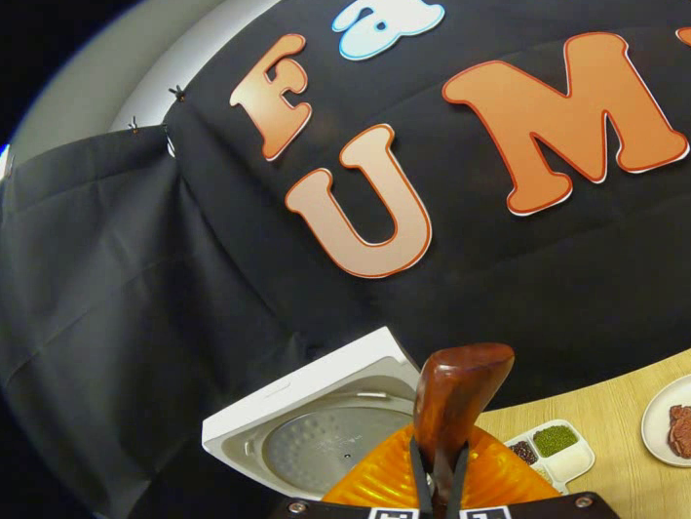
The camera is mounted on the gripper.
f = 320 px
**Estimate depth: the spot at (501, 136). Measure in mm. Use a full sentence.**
The distance from the camera to the spot at (501, 136) is 442 mm.

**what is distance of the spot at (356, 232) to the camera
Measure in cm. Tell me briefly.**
The depth of the spot at (356, 232) is 67.6 cm.

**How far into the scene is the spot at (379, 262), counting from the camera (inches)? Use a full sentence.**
The z-distance from the camera to the spot at (379, 262) is 26.5 in.

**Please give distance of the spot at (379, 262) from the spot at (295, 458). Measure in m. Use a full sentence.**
The direct distance between the spot at (379, 262) and the spot at (295, 458) works out to 0.496 m.

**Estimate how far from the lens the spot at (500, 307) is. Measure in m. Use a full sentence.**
The distance from the camera to the spot at (500, 307) is 0.558 m.

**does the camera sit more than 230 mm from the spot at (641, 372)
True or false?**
true

